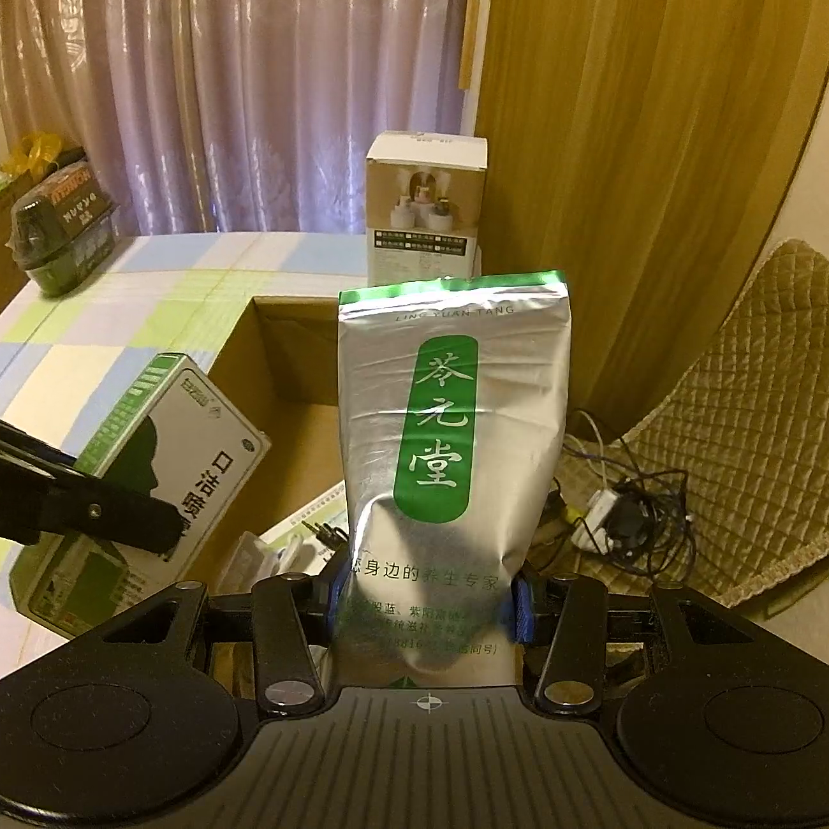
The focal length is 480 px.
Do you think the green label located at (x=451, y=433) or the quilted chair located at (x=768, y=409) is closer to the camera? Looking at the green label located at (x=451, y=433) and the quilted chair located at (x=768, y=409), what sits nearer the lens is the green label.
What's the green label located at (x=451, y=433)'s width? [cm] The span of the green label located at (x=451, y=433) from edge to edge is 1.7 centimetres.
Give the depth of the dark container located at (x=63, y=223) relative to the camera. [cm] From the viewpoint of this photo, the dark container located at (x=63, y=223) is 49.1 centimetres away.
